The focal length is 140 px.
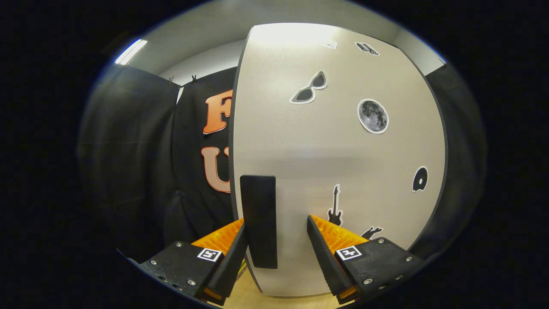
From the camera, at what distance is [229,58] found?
0.727 m

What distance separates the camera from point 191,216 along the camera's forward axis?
73.8cm

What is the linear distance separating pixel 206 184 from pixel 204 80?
0.814 meters

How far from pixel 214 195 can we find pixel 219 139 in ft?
1.221

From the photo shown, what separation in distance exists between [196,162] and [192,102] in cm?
47.4

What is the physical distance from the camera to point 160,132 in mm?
682

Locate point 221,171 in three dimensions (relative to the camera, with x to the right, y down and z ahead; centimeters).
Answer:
(-31.1, 7.0, 71.7)

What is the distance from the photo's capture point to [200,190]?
74.4 centimetres

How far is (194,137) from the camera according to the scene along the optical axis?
2.435 feet

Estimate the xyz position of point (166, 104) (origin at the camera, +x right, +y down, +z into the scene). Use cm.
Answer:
(-82.5, -47.1, 69.7)

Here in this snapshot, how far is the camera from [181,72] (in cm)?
81.1

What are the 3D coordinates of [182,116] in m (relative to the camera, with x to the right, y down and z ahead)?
(-0.668, -0.345, 0.759)

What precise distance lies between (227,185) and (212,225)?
1.161 feet

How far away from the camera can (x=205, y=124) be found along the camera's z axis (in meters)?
0.727

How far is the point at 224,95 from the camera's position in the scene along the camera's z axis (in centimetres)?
70.1

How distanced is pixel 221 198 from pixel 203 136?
16.70 inches

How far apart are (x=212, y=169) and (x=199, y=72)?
2.961 feet

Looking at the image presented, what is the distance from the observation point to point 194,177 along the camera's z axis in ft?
2.452
